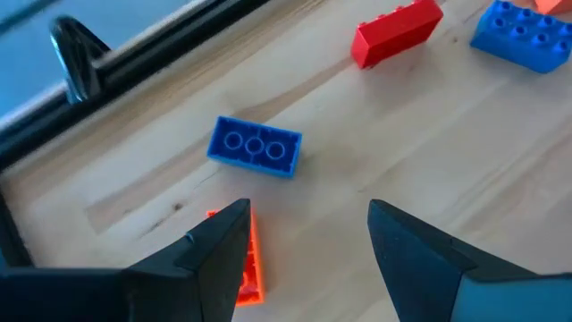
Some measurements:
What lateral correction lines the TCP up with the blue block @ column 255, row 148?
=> About 35 mm left, I think.
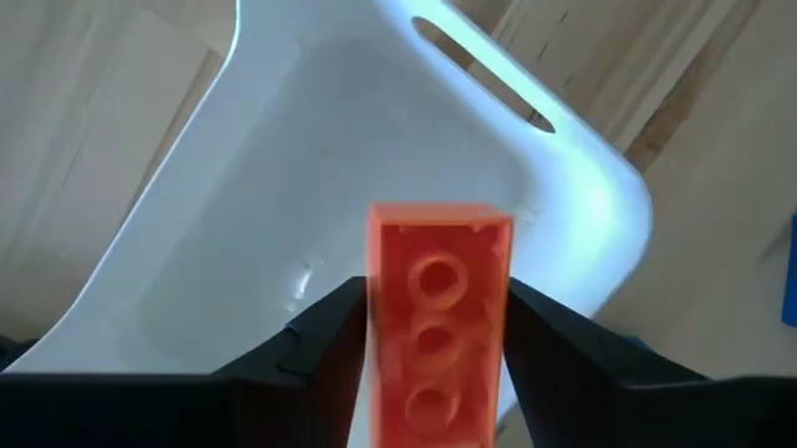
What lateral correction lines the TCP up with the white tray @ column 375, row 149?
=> About 22 mm left, I think.
